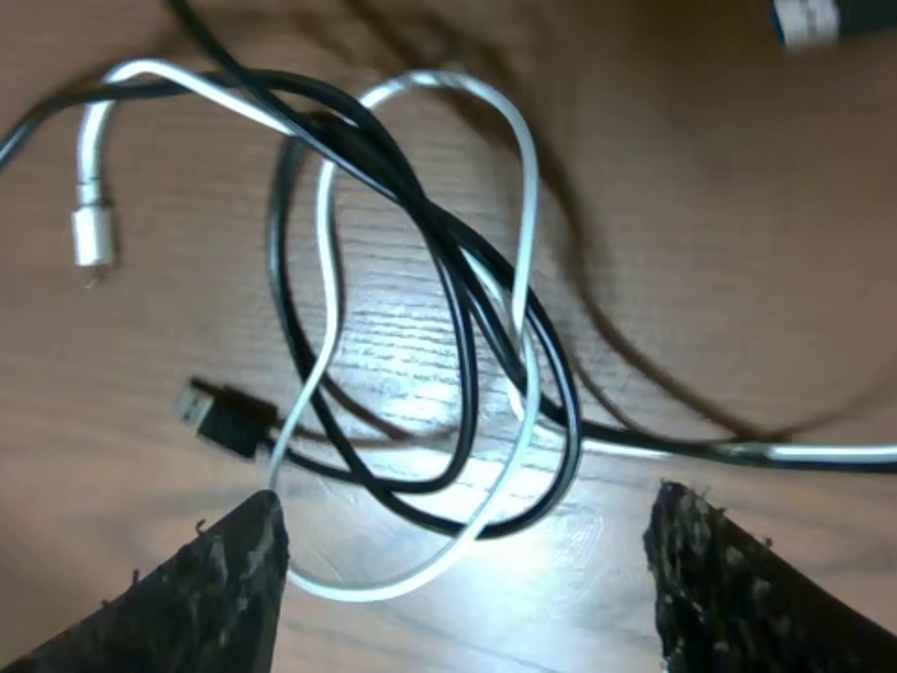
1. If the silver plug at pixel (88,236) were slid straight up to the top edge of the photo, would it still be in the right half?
no
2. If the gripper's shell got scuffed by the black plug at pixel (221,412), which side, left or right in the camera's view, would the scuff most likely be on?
left
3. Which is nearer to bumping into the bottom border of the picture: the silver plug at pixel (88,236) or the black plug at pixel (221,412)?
the black plug
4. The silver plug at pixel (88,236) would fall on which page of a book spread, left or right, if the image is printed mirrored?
right
